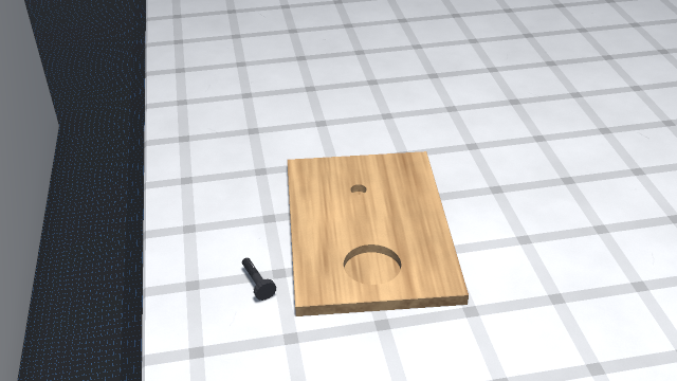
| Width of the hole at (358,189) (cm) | 1.2 centimeters |
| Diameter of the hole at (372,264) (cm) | 3.7 centimeters |
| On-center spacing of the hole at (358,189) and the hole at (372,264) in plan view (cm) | 7.8 centimeters |
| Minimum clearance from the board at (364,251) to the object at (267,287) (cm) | 1.1 centimeters |
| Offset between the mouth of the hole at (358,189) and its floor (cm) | 0.7 centimeters |
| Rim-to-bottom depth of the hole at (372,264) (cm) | 0.7 centimeters |
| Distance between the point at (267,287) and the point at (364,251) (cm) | 7.4 centimeters |
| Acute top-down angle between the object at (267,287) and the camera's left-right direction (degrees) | 61° |
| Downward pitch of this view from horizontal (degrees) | 39° |
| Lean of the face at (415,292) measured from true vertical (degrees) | 89° |
